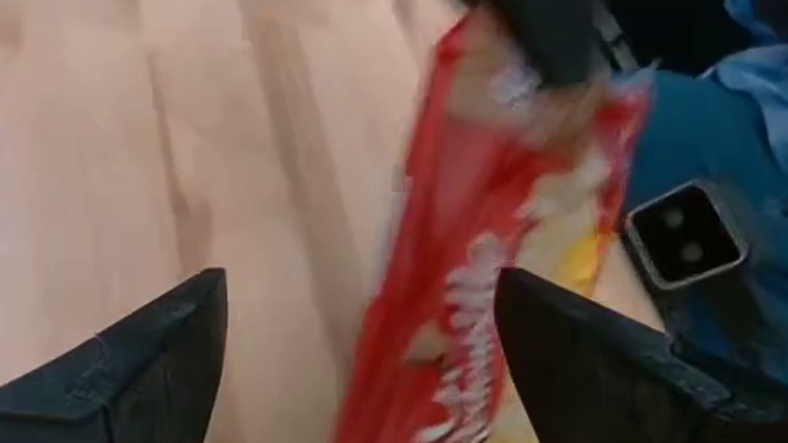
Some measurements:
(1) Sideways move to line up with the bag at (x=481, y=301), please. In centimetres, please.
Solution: right 3 cm
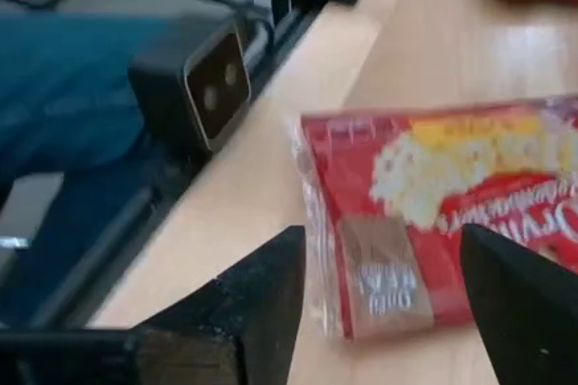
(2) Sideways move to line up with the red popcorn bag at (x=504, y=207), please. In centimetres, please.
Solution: right 5 cm
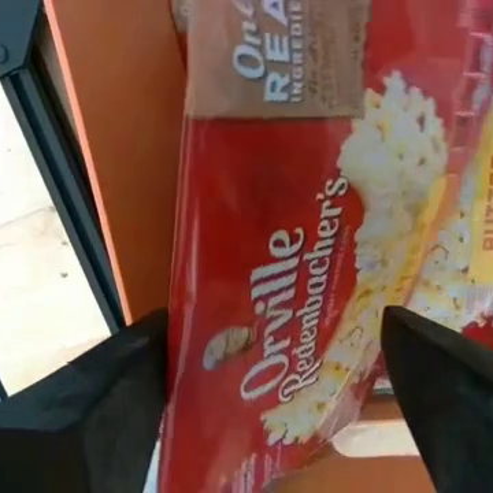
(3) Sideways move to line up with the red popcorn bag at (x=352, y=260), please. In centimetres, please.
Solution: right 2 cm
